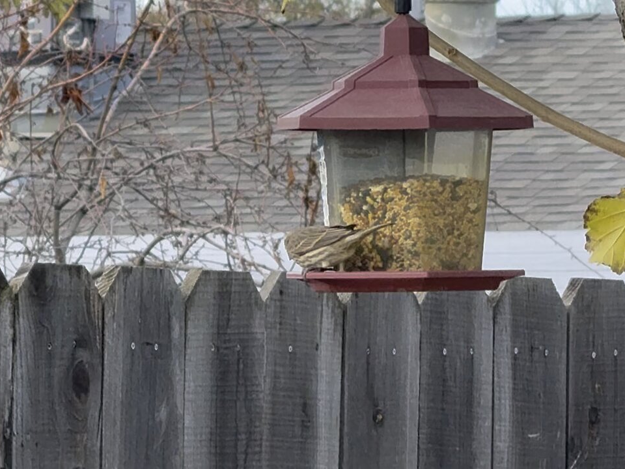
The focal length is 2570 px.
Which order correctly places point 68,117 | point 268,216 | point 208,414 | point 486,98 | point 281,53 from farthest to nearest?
point 281,53
point 268,216
point 68,117
point 208,414
point 486,98

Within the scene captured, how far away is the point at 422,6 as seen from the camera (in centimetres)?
2175

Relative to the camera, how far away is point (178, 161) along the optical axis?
14420 millimetres

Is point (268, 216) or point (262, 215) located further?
point (268, 216)

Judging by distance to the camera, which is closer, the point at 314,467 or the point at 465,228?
the point at 465,228

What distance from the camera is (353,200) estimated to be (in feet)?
18.2

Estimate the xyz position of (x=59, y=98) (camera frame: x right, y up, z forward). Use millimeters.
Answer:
(-1243, 670, 12600)

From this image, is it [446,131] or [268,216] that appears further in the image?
[268,216]

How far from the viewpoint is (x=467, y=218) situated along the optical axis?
17.9 feet

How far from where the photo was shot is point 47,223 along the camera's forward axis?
36.4ft

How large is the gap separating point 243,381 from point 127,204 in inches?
298

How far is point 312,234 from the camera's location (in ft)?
17.5

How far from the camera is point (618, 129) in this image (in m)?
18.5

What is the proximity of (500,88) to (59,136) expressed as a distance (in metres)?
6.24

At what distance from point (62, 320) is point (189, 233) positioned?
3790 millimetres

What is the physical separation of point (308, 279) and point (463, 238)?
0.41m

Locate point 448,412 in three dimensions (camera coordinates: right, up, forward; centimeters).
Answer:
(36, -48, 690)

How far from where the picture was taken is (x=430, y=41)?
4.67 meters

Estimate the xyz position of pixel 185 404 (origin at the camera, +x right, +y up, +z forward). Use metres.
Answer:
(-0.31, -0.41, 6.21)

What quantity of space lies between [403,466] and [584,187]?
34.7 feet

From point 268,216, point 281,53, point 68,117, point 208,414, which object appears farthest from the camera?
point 281,53

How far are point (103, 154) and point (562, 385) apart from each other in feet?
11.5

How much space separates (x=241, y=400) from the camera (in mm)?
6338
